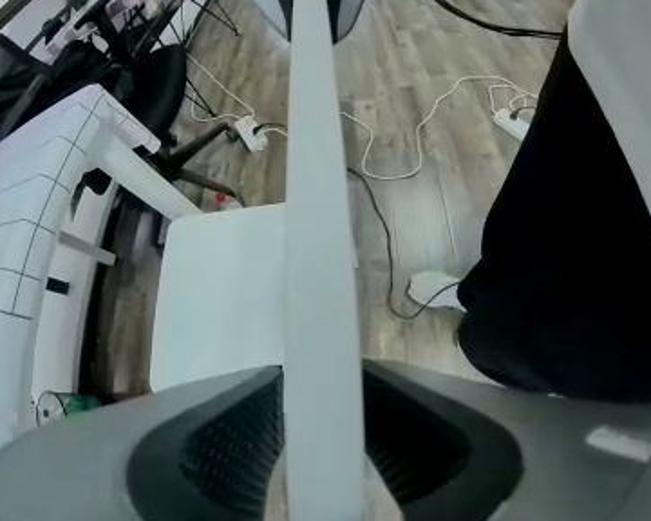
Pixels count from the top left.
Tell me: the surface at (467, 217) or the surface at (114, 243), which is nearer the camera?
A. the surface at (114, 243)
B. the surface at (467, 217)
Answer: B
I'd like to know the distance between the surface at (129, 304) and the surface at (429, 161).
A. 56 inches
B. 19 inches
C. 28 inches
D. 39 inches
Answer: A
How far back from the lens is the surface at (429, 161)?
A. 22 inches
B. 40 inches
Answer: B
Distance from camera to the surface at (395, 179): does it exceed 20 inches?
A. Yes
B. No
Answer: A
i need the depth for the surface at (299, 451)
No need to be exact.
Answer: 3 inches
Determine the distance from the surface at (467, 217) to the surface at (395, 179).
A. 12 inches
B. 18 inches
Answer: A
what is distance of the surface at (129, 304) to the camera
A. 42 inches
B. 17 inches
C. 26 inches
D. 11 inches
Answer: A
